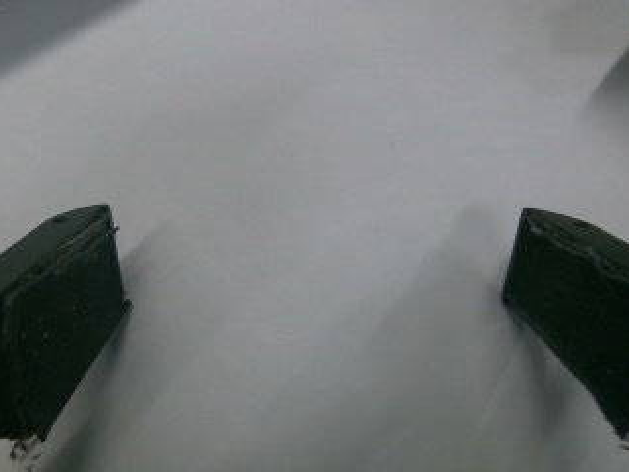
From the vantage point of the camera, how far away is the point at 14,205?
101 mm

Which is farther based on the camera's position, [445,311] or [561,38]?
[561,38]

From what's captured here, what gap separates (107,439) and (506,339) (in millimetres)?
88

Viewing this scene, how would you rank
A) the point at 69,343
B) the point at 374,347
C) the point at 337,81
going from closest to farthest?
the point at 69,343, the point at 374,347, the point at 337,81

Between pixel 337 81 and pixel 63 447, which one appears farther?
pixel 337 81

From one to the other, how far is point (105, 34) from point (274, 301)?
0.324ft

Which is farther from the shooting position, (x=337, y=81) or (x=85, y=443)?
(x=337, y=81)

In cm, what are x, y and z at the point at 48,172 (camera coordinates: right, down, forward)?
(-6.9, -1.7, 10.6)

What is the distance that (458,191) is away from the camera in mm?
114

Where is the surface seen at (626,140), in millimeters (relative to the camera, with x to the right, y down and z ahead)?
(88, -27, 126)

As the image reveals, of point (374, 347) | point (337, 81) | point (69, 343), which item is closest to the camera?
point (69, 343)

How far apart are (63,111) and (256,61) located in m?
0.06

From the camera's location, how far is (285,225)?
10.5cm

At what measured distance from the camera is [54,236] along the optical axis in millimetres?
68

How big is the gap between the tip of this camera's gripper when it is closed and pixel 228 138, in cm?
4.2

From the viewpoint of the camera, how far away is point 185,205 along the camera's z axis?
10.5 cm

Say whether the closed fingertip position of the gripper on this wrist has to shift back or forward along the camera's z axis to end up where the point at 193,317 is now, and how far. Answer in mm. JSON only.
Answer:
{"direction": "back", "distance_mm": 20}

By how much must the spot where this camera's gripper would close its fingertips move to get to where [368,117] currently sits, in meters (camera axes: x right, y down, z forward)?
(0.013, -0.041, 0.007)

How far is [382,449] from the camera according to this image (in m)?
0.09

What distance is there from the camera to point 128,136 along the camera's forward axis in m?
0.11

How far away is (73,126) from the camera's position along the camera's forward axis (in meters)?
0.11

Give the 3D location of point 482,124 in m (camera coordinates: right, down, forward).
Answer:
(0.047, -0.031, 0.124)

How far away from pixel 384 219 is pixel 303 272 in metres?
0.03

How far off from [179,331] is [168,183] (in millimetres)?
38

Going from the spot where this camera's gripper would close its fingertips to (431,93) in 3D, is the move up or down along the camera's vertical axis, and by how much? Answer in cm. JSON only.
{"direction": "up", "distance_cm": 4.9}

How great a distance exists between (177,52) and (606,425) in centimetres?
14.1

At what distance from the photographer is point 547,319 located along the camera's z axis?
0.08m
